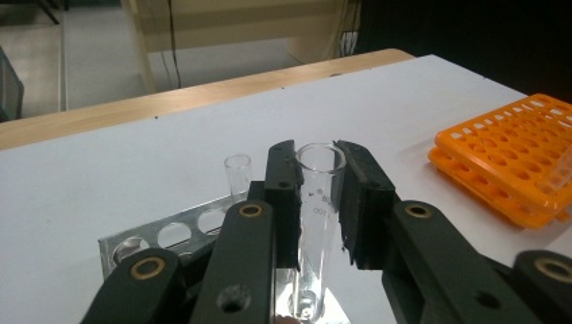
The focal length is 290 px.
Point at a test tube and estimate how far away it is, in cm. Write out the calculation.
Pixel: (236, 162)
Edge pixels: (228, 180), (251, 175)
Size in pixels = sqrt((251 - 228)^2 + (180 - 175)^2) = 24 px
Real size: about 1.4 cm
Distance from the camera = focal length * real size / size in pixels = 290 * 1.4 / 24 = 16.9 cm
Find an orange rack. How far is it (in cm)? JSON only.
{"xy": [503, 153], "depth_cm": 30.9}
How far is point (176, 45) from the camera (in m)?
1.433
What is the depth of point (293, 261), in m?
0.087
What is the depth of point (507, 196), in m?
0.288
